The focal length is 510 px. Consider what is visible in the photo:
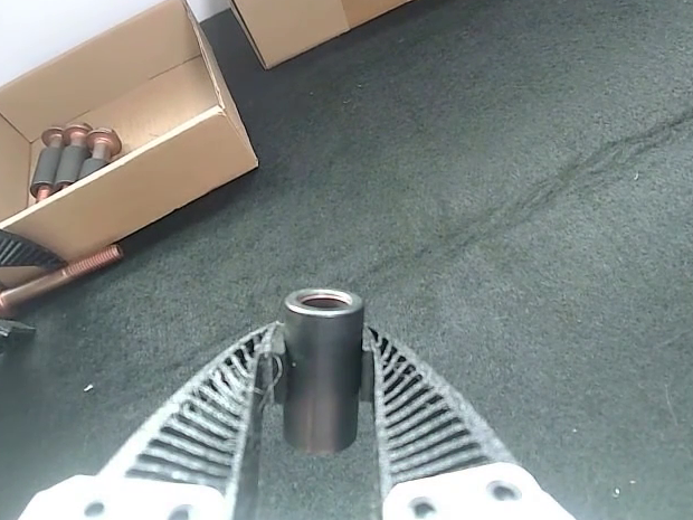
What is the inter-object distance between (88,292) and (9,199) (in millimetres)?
90

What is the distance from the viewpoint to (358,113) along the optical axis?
291mm

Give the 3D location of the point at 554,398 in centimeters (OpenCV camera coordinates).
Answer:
(7.2, 4.8, 17.9)

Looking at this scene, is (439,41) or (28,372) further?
(439,41)

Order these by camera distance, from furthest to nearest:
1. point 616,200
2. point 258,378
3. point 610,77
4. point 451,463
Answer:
point 610,77, point 616,200, point 258,378, point 451,463

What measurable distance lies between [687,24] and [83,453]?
0.352 metres

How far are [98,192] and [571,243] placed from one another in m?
0.224

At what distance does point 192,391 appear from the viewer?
10.1cm

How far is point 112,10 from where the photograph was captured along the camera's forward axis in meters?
0.380

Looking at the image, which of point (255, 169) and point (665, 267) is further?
point (255, 169)

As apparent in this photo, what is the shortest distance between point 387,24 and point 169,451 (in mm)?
309

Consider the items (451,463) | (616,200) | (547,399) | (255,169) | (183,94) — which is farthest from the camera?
(183,94)

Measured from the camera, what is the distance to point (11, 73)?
38.7 cm

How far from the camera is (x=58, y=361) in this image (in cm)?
26.0

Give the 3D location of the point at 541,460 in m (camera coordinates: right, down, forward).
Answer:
(0.064, 0.066, 0.170)

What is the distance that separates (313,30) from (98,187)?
16.8 centimetres

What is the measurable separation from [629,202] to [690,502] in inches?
4.42

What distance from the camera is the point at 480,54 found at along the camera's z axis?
28.6 cm

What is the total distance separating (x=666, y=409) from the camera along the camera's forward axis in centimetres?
16.6

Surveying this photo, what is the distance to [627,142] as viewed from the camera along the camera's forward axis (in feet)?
0.738

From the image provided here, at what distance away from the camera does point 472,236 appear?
225 millimetres

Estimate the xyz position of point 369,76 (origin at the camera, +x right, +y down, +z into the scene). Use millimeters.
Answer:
(14, -110, 305)

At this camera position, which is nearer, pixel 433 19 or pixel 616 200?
pixel 616 200
